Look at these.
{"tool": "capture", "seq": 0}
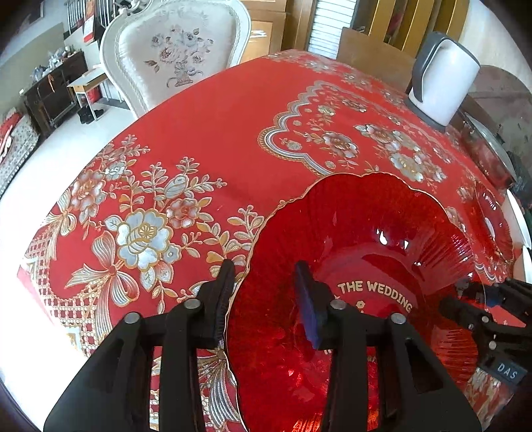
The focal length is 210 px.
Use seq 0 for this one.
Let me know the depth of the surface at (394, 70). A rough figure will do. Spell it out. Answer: sixty-one centimetres
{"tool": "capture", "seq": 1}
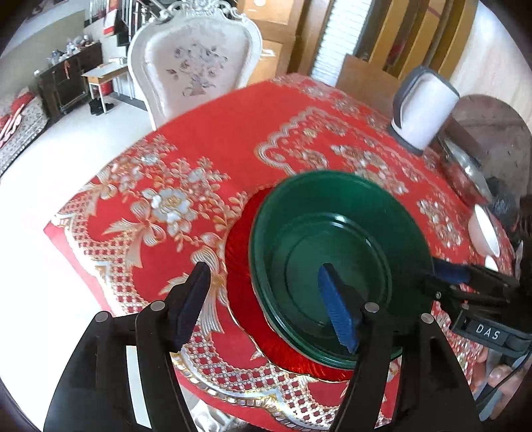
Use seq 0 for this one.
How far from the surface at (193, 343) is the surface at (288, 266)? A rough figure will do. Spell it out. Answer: seven centimetres
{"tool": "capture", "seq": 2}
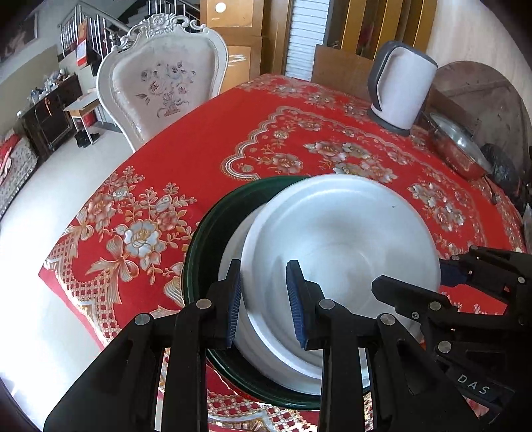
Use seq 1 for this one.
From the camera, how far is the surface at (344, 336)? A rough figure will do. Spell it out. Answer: seven centimetres
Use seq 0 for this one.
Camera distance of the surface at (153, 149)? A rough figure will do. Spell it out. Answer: eighteen centimetres
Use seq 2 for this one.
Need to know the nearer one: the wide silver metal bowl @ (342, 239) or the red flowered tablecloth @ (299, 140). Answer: the wide silver metal bowl
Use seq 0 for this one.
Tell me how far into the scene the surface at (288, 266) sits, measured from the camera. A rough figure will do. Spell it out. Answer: eleven centimetres
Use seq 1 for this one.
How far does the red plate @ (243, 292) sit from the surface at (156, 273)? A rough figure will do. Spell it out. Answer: ten centimetres
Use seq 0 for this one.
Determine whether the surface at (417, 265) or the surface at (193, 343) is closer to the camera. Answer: the surface at (193, 343)
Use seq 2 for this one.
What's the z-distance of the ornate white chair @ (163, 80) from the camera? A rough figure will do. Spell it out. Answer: fifty-two centimetres
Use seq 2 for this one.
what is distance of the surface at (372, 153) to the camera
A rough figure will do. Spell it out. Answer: thirty-four centimetres
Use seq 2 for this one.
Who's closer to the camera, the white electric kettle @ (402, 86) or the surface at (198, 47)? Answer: the white electric kettle @ (402, 86)
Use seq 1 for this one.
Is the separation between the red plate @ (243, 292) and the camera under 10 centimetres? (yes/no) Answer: no
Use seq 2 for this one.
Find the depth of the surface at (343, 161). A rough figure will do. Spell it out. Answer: thirty-one centimetres
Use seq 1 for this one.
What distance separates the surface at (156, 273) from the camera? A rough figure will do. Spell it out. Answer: seventeen centimetres
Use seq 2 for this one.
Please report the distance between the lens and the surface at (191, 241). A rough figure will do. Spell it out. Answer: twelve centimetres
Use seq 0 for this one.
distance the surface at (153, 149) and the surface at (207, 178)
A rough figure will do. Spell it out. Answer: eight centimetres
